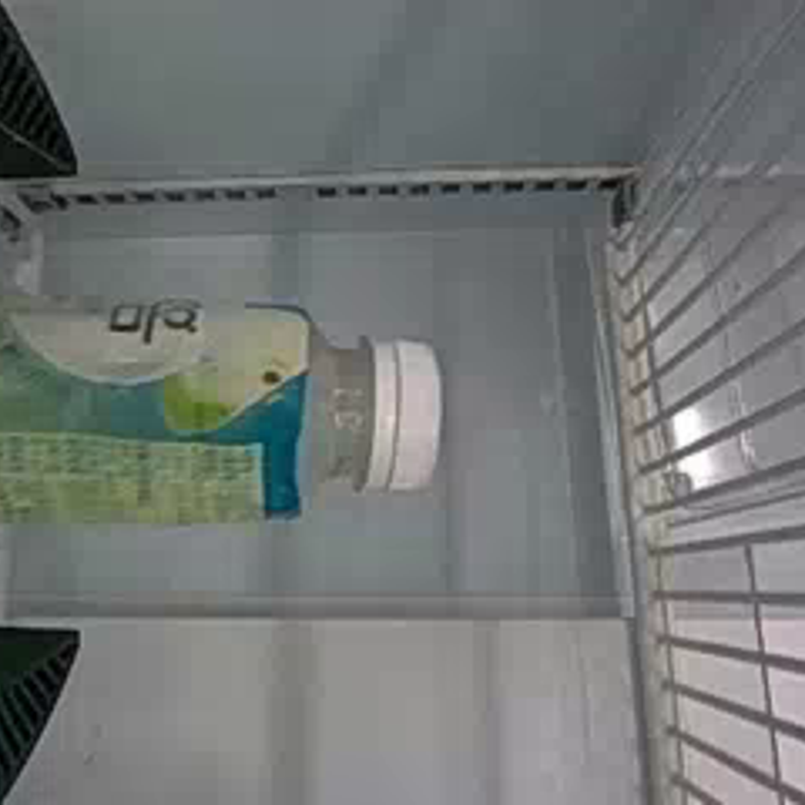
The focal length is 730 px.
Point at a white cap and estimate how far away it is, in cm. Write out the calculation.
Pixel: (404, 360)
Edges: (400, 487), (410, 343)
Span in the image = √((410 - 400)² + (487 - 343)²) = 144 px
Physical span ≈ 3.6 cm
Distance from the camera = focal length · physical span / span in the image = 730 · 3.6 / 144 = 18.2 cm
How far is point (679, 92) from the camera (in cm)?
26.6
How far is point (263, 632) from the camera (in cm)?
30.9
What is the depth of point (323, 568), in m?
0.326
